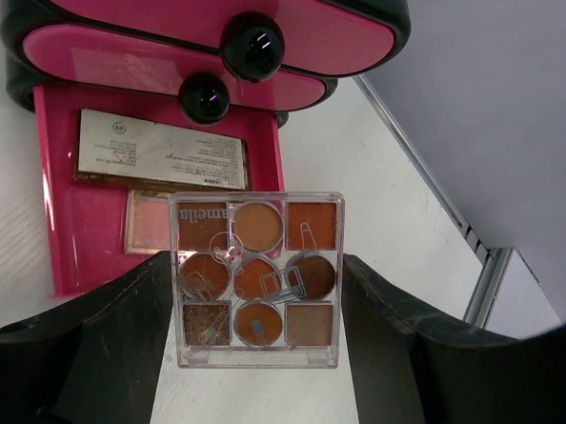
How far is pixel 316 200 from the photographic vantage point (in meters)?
0.138

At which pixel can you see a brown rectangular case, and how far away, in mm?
(161,159), 265 mm

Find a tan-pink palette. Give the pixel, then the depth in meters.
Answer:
[146, 225], 0.264 meters

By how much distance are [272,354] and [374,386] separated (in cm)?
5.4

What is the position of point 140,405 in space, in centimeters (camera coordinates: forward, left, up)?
(10.5, 4.1, -5.6)

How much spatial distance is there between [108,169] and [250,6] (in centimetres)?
14.2

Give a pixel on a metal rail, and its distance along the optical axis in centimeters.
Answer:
[489, 285], 55.2 centimeters

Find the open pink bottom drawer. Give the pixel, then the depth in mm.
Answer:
[64, 255], 225 mm

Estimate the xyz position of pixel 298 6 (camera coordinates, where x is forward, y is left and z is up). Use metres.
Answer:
(0.166, -0.007, 0.091)

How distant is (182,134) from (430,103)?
343 mm

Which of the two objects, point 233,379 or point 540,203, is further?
point 540,203

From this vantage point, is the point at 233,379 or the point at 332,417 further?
the point at 332,417

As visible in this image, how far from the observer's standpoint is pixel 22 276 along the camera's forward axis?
0.754ft

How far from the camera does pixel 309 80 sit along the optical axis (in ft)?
0.781

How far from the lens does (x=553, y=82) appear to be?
40.1 centimetres

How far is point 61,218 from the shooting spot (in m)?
0.231

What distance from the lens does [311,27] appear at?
0.182 m

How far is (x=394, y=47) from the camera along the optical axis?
0.701 ft

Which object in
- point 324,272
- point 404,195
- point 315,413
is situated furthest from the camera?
point 404,195

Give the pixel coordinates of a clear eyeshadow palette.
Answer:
(256, 303)

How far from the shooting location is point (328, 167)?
1.305ft

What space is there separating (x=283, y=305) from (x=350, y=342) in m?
0.028
